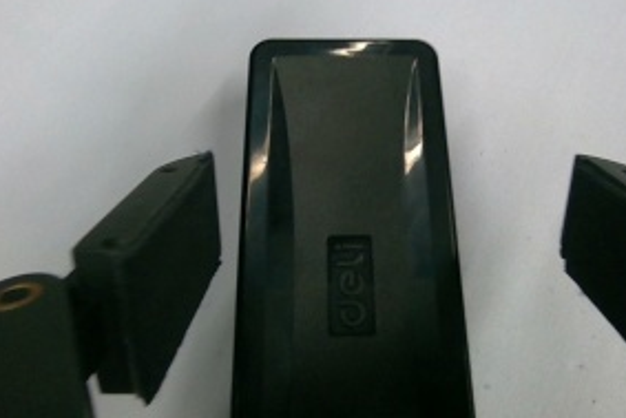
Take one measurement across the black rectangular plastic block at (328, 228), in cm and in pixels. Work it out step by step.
Actual size ≈ 4.8 cm
Opposite edges: (242, 228), (454, 228)
Size in pixels = 454 - 242 = 212 px
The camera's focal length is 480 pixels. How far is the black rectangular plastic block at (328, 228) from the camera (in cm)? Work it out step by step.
Depth = focal length · actual size / size in pixels = 480 · 4.8 / 212 = 10.9 cm
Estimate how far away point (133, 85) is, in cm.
15.2
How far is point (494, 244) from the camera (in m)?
0.140
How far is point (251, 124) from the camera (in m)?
0.118
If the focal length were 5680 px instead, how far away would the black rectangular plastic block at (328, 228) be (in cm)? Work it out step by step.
Depth = focal length · actual size / size in pixels = 5680 · 4.8 / 212 = 128.6 cm
